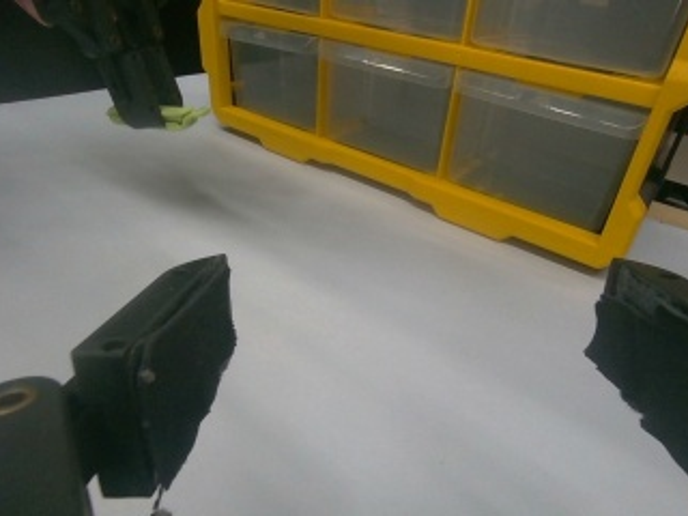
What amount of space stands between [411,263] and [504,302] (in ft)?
0.205

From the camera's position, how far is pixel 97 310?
0.815ft

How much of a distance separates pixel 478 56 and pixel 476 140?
5.5 centimetres

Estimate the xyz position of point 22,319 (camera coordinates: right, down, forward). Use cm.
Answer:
(-16.0, 3.1, 24.0)

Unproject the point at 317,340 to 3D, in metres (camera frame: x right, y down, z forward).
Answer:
(-0.013, 0.042, 0.236)

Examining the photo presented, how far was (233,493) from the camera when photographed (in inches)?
6.68

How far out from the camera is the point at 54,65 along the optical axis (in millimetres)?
538

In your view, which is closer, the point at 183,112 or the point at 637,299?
the point at 637,299

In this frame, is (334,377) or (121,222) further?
(121,222)

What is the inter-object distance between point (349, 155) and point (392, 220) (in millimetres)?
78

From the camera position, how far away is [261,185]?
38.1 cm

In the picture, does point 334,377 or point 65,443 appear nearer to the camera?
point 65,443

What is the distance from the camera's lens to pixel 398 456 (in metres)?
0.184

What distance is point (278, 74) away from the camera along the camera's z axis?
41.6 cm

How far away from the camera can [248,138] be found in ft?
1.537

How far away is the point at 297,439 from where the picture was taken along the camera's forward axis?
18.9cm

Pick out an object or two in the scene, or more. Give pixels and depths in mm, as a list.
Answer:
- yellow cabinet (469, 203): 328 mm

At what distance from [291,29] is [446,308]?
26.2 centimetres
